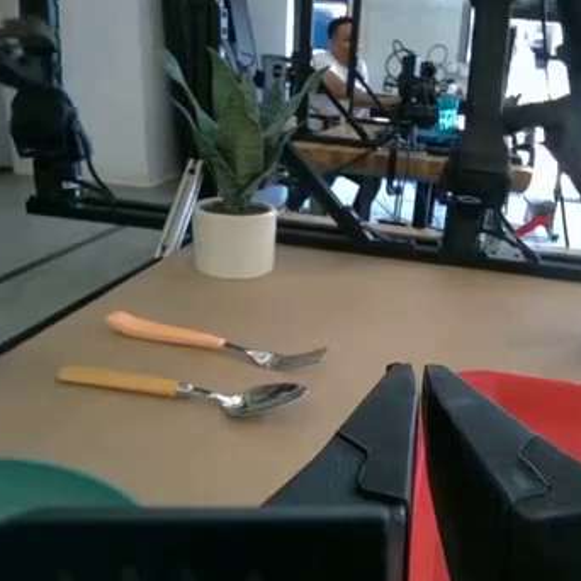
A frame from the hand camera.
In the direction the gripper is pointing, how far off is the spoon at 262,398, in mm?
The spoon at 262,398 is 258 millimeters ahead.
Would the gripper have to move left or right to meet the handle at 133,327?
Confirmed: left.
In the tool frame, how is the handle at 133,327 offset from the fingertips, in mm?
Go 227 millimeters to the left, 137 millimeters down and 356 millimeters forward.
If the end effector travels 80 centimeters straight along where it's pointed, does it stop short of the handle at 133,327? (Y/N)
N
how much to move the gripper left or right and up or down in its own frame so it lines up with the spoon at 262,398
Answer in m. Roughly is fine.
The sideways and vertical offset from the gripper's axis to the spoon at 262,398 is 0.09 meters to the left and 0.15 meters down.
